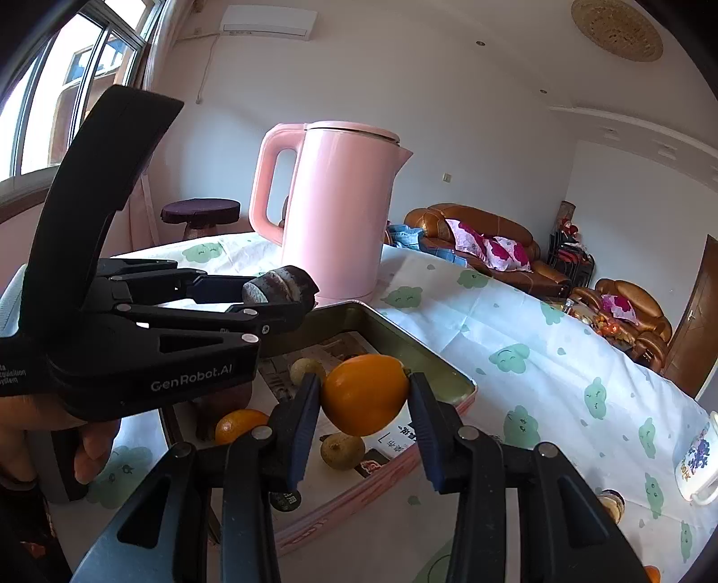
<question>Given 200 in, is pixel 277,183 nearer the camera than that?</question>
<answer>Yep.</answer>
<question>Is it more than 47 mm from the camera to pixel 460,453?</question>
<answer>Yep.</answer>
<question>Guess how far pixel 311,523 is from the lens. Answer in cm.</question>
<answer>I'd estimate 9 cm.</answer>
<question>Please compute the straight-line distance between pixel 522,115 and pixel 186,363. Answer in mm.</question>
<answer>Estimated: 4035 mm.</answer>
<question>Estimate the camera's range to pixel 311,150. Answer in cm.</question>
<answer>I'd say 28 cm.</answer>
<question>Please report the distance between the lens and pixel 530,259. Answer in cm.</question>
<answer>297 cm.</answer>
